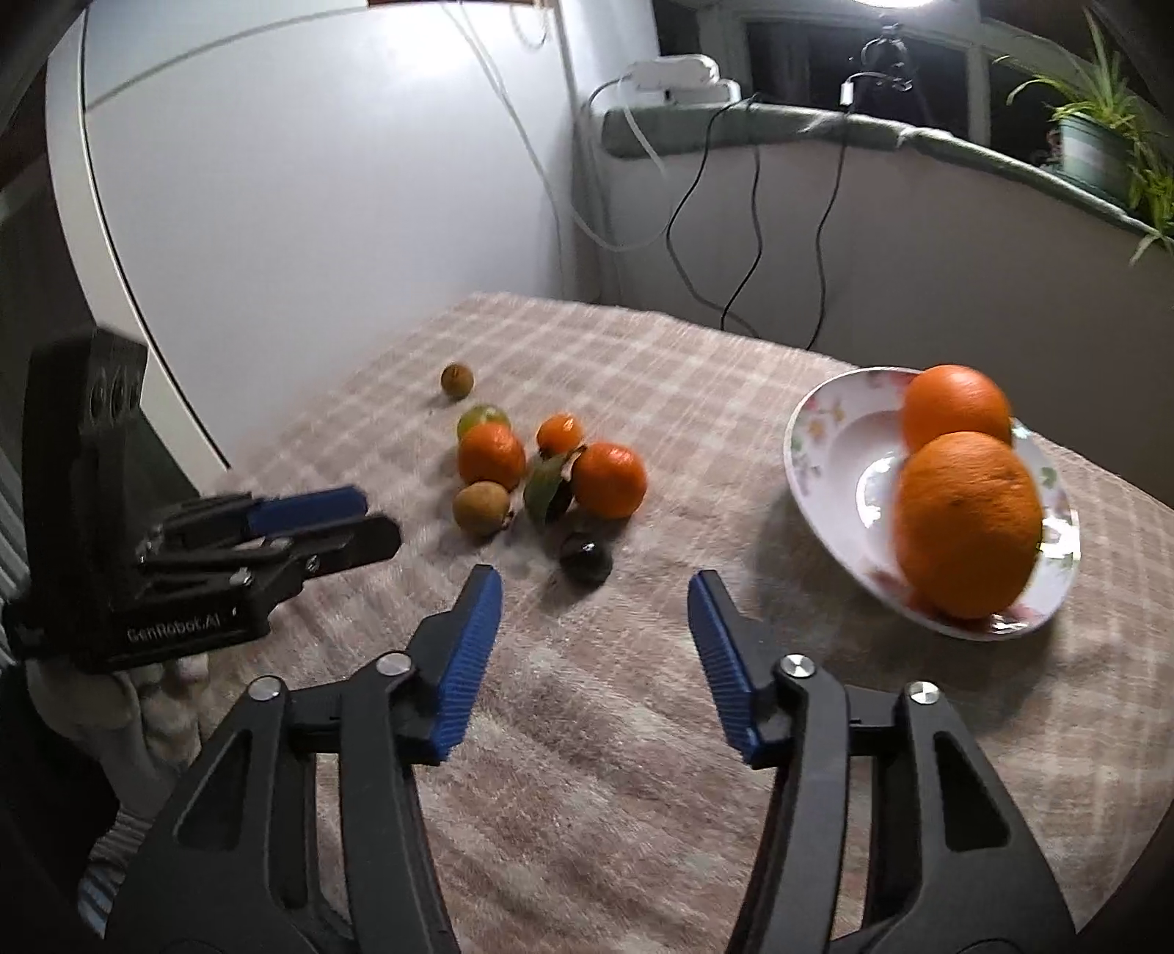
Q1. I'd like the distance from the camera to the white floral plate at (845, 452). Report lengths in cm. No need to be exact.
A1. It's about 21 cm away.

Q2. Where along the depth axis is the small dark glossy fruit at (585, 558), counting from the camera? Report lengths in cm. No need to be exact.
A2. I'd estimate 19 cm.

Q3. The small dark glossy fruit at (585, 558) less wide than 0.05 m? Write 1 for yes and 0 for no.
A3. 1

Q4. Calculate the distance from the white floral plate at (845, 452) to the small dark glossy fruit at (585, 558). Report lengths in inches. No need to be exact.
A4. roughly 6 in

